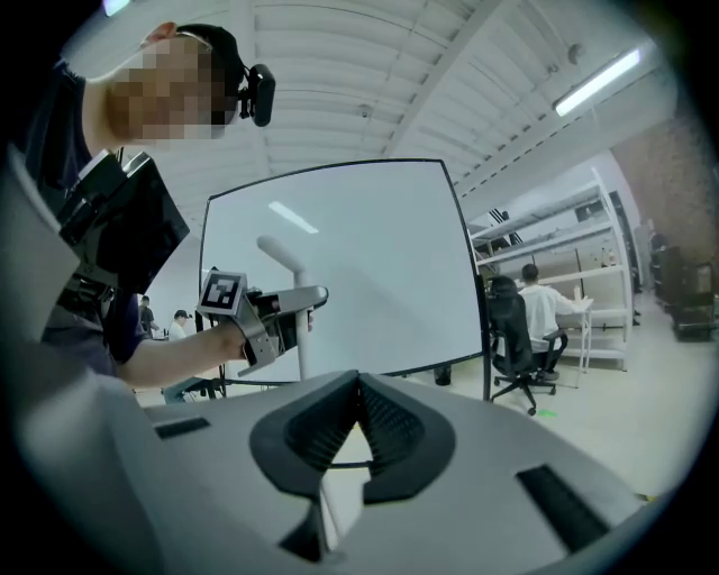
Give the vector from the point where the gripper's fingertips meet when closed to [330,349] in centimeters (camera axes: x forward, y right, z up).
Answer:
(47.0, -8.8, -17.8)

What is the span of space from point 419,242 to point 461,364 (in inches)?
90.19

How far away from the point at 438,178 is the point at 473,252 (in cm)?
36.8

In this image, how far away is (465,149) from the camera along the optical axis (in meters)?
1.720

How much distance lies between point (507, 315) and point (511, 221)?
1.560 m

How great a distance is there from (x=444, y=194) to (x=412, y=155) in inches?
73.85

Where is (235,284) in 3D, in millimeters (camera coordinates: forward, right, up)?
(206, -169, 0)

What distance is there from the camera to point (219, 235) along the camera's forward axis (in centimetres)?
63.4

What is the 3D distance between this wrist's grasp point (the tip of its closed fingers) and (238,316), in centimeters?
17.4

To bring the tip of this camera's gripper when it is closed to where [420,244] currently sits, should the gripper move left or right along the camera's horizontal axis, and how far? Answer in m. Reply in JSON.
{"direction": "right", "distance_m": 0.248}

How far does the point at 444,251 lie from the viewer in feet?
2.012

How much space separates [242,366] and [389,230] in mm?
800

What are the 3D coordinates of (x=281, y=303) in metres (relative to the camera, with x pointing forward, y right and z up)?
(0.227, -0.108, -0.027)

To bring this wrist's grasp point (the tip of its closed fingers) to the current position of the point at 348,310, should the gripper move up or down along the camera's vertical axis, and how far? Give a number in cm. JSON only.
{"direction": "down", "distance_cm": 3.8}

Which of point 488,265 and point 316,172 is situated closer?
point 316,172

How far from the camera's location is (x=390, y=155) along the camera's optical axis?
1709mm

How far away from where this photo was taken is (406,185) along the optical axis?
2.119ft

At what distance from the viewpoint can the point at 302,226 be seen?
2.065 feet

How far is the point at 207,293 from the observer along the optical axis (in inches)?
7.44

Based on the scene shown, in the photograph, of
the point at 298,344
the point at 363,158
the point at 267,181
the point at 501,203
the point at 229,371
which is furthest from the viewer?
the point at 501,203

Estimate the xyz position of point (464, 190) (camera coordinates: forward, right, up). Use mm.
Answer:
(2491, 1895, 1678)

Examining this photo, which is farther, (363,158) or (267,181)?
(363,158)

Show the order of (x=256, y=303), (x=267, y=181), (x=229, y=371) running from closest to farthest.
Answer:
(x=256, y=303) → (x=229, y=371) → (x=267, y=181)

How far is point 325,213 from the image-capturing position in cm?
63.4

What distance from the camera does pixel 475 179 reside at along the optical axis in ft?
7.183

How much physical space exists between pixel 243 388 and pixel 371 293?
2.674 m

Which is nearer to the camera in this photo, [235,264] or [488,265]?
[235,264]
